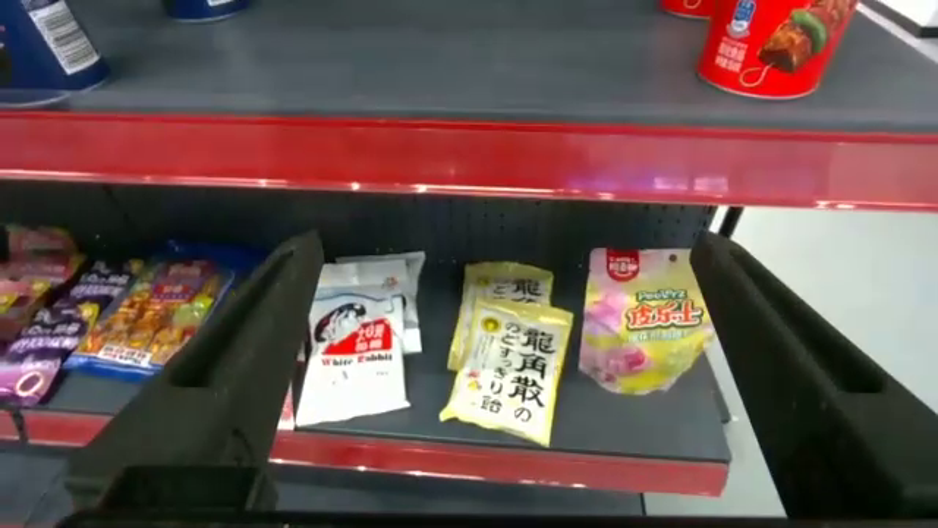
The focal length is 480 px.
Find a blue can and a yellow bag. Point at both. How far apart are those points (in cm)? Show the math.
Blue can: pixel (53, 65), depth ≈ 27.6 cm
Yellow bag: pixel (503, 398), depth ≈ 58.8 cm
Difference across the image ≈ 39.4 cm
Depth difference = 58.8 − 27.6 = 31.2 cm
Distance = √(difference across the image² + depth difference²) = √(39.4² + 31.2²) = 50.3 cm
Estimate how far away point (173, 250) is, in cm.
77.2
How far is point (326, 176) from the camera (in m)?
0.277
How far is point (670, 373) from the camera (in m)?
0.601
